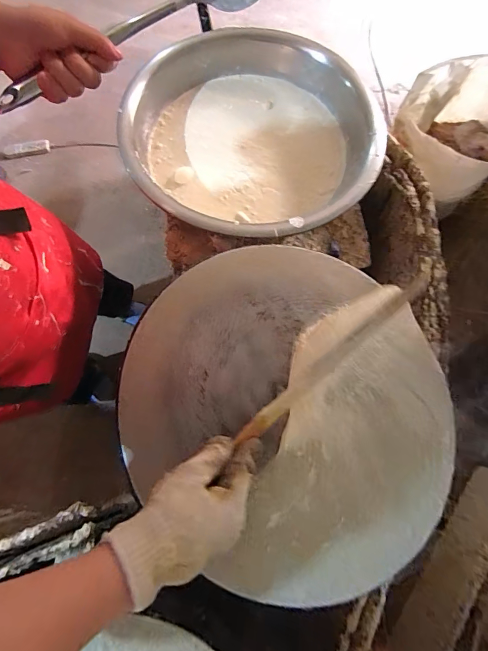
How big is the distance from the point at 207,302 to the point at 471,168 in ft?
2.395

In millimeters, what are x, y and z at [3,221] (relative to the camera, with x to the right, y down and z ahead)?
(-286, -126, 396)

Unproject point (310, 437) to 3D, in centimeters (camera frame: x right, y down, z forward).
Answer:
(6.8, 11.1, 47.0)

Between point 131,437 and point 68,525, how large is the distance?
0.179 metres

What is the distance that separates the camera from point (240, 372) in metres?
0.479

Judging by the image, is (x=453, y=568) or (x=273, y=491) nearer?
(x=273, y=491)

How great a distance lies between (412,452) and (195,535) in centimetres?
25.1

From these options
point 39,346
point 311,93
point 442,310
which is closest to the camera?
point 39,346

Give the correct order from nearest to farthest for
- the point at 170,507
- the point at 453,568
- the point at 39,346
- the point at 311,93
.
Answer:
the point at 170,507, the point at 39,346, the point at 311,93, the point at 453,568

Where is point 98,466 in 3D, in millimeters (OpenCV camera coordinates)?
(-482, 420, 1285)

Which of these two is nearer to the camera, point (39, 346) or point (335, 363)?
point (335, 363)

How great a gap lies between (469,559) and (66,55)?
1273 millimetres

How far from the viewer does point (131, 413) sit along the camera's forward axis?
18.54 inches

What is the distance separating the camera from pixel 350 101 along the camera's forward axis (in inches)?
29.12

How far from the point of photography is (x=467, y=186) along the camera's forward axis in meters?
0.930

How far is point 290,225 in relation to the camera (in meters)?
0.631

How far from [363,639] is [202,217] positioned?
630 mm

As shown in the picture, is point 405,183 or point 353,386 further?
point 405,183

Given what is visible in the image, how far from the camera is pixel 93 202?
1428 mm

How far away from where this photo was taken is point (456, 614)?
104.0 centimetres

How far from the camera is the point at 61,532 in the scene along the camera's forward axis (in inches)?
20.92

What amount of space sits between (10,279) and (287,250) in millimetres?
353

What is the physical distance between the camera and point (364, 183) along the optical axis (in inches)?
26.12
